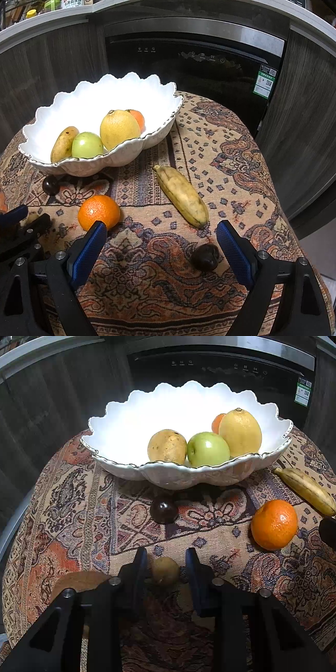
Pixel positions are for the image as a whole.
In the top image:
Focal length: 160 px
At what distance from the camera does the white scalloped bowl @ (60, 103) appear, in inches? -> 10.7 in.
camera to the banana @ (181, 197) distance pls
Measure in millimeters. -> 166 mm.
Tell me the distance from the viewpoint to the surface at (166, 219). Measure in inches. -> 6.8 in.
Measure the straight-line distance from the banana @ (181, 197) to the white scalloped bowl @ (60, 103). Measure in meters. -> 0.323 m.
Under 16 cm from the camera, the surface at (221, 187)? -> No.
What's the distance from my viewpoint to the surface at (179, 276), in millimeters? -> 131 mm.
